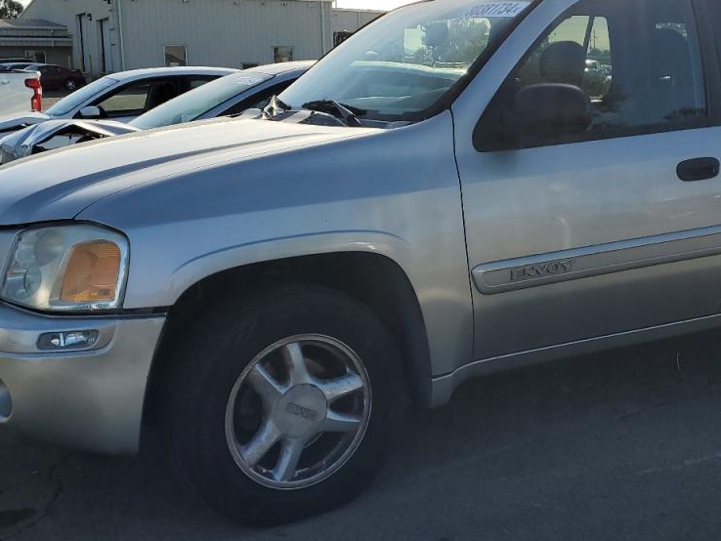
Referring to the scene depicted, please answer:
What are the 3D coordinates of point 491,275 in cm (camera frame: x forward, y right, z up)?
(369, 48, -2)

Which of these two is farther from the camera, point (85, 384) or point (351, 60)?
point (351, 60)

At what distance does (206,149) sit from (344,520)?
142 cm

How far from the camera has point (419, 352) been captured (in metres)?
3.66

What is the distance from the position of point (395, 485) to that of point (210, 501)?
80cm

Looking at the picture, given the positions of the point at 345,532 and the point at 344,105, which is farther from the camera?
the point at 344,105

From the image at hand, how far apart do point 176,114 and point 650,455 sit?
522cm

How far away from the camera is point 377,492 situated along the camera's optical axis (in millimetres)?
3832

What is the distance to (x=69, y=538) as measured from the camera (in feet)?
11.6

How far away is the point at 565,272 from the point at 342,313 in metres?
0.92

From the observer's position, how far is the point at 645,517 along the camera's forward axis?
354 cm

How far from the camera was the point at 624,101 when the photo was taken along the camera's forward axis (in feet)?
13.2

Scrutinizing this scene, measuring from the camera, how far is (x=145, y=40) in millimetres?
40942

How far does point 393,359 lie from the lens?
3618mm

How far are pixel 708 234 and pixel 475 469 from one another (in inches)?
53.8

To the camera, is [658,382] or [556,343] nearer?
[556,343]

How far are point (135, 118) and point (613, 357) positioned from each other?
550 cm

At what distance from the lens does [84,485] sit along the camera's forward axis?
13.0ft

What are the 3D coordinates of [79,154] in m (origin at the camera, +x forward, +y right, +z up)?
(3.95, -1.07, 0.44)

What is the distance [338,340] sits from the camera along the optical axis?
3493 mm

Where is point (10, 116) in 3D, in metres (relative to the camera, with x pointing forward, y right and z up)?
(12.00, -4.04, 1.78)

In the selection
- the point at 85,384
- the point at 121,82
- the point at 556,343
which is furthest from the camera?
the point at 121,82

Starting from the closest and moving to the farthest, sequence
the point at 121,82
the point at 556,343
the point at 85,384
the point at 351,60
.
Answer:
the point at 85,384, the point at 556,343, the point at 351,60, the point at 121,82
